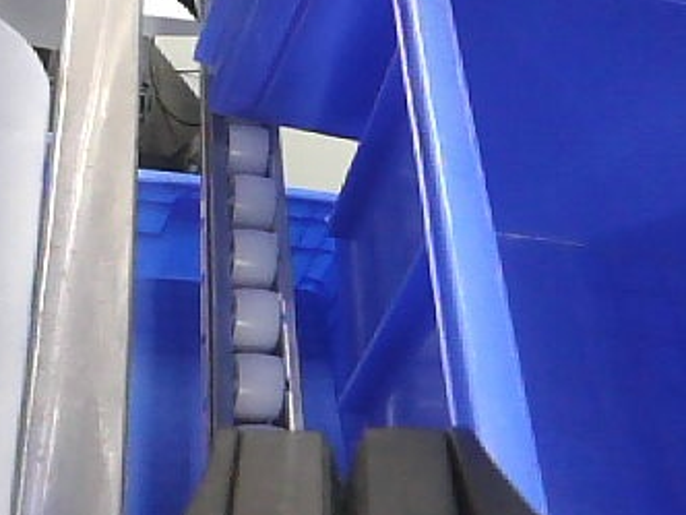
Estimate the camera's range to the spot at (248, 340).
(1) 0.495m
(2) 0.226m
1
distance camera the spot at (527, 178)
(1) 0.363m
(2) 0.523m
2
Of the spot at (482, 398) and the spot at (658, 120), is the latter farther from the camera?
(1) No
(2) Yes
2
